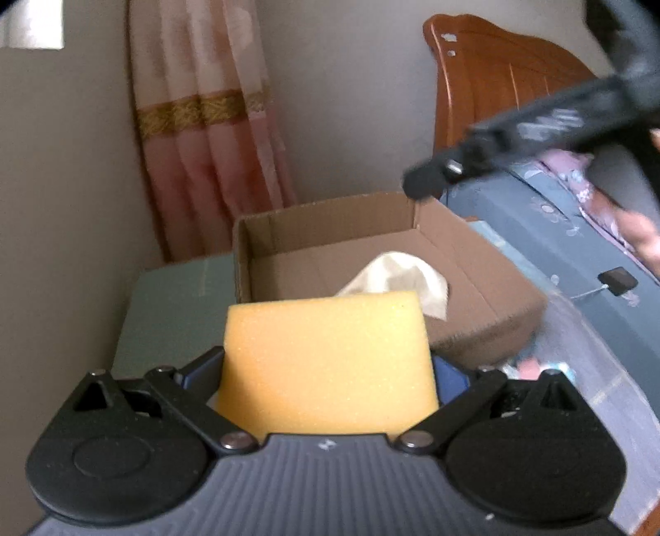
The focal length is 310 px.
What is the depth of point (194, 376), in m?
0.104
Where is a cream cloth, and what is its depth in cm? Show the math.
Position in the image: (395, 270)
Edges: (360, 272), (447, 292)
Span in the image = √((447 − 360)² + (292 − 272)²) = 89 px
Actual span ≈ 9.9 cm
Depth = focal length × actual span ÷ span in the image = 310 × 9.9 ÷ 89 = 34.5 cm
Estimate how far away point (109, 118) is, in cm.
38.3
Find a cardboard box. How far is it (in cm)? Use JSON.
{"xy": [301, 252], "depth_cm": 41.8}
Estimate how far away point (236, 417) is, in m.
0.109
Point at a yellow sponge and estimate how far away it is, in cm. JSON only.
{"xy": [326, 365], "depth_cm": 12.0}
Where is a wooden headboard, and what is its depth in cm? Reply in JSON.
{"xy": [491, 69], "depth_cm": 88.5}
